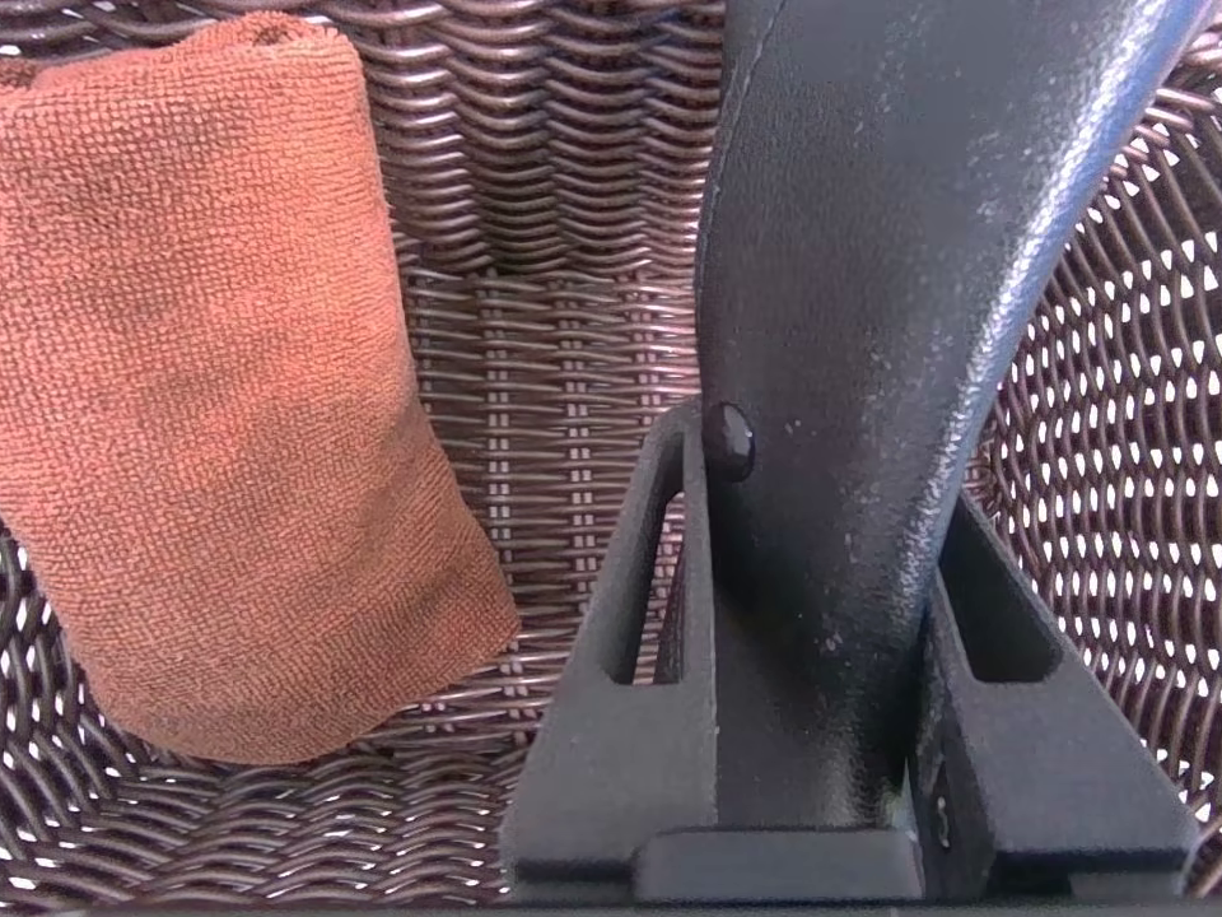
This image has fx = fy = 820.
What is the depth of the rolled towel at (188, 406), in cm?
13.8
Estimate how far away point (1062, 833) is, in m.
0.06
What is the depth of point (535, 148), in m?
0.18
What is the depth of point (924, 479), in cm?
8.1
